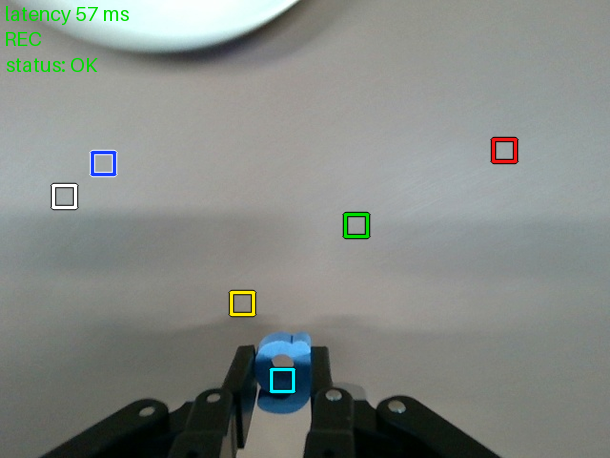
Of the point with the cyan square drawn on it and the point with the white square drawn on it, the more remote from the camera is the point with the white square drawn on it.
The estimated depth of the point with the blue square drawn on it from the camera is 19 cm.
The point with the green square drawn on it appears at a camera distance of 20 cm.
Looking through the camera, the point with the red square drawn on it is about 20 cm away.
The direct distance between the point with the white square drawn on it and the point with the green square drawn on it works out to 16 cm.
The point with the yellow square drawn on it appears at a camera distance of 20 cm.
